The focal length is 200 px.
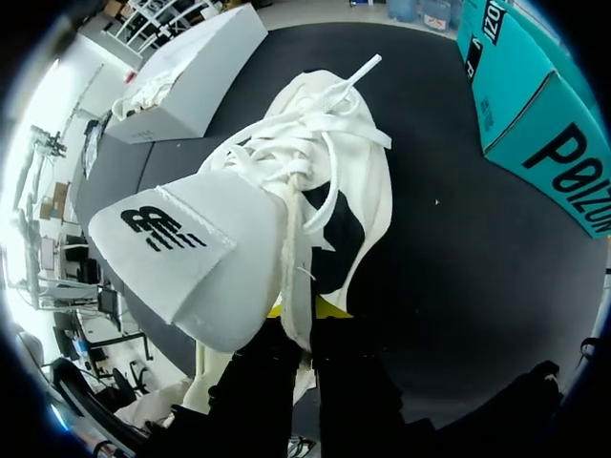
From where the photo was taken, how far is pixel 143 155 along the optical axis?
1.088 ft

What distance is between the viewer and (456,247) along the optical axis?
158 mm

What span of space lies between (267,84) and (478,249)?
0.351 meters

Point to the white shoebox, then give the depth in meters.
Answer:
[201, 67], 0.201 meters

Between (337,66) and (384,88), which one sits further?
(337,66)

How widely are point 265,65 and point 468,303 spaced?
441mm

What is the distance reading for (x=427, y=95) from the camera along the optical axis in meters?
0.183

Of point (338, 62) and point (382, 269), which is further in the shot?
point (338, 62)

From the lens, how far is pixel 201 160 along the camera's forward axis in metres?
0.260

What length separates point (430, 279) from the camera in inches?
6.40

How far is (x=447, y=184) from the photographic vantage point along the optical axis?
6.62 inches

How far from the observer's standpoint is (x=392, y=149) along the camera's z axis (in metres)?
0.189

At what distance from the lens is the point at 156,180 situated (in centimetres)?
29.4

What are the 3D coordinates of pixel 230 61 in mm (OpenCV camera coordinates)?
(-132, -282, 244)

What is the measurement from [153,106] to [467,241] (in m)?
0.410

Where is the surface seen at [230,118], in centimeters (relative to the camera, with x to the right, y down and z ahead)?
(-11.5, -16.0, 25.8)

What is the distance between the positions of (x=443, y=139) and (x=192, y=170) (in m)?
0.339

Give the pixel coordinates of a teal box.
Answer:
(535, 114)

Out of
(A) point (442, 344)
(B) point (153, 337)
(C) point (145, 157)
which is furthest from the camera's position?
(C) point (145, 157)
